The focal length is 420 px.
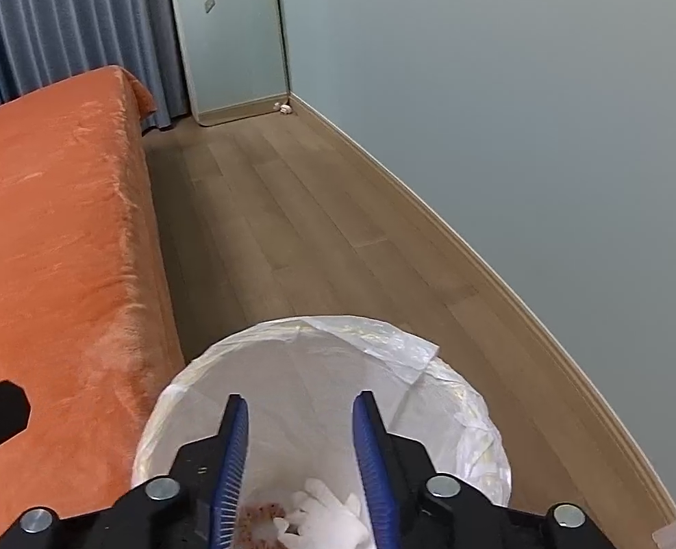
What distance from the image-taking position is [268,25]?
179.7cm

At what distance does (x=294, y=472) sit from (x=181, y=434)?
0.611 ft

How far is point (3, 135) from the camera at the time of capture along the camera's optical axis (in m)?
0.806

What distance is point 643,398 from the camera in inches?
26.73

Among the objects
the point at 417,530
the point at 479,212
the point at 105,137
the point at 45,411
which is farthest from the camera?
the point at 479,212

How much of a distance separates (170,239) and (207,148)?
628mm

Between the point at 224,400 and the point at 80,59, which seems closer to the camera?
the point at 224,400

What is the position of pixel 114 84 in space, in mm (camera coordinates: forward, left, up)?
(1032, 638, 573)

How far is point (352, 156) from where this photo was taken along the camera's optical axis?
5.166 feet

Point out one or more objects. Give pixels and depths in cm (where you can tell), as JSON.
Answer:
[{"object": "white glove", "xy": [327, 524], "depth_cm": 41.4}, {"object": "white bag liner", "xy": [458, 390], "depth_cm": 30.1}, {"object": "orange bed cover", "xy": [7, 226], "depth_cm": 50.1}, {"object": "pinkish beaded ring", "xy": [261, 531]}]

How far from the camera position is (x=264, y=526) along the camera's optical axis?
0.388m

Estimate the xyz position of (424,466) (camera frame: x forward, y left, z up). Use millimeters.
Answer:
(90, -21, -44)

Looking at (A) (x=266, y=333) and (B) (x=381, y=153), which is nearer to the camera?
(A) (x=266, y=333)

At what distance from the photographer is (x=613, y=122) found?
614 mm

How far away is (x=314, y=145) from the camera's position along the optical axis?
1.698m

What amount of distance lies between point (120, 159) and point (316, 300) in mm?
586

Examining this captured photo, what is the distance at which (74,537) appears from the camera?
5.7 centimetres

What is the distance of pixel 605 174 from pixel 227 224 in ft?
3.480
